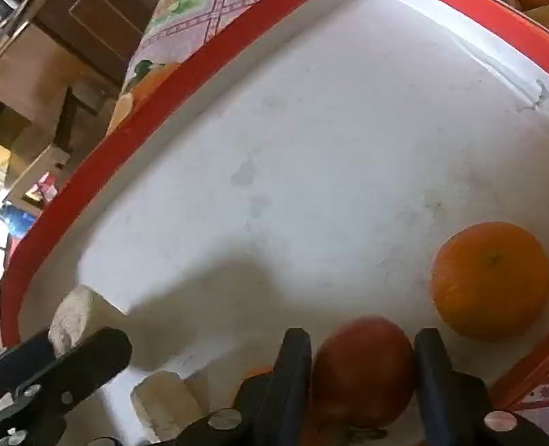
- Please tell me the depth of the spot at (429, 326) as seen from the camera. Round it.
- 13 centimetres
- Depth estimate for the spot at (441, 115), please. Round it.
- 15 centimetres
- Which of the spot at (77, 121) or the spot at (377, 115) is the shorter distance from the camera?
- the spot at (377, 115)
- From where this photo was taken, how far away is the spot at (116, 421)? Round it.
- 18 centimetres
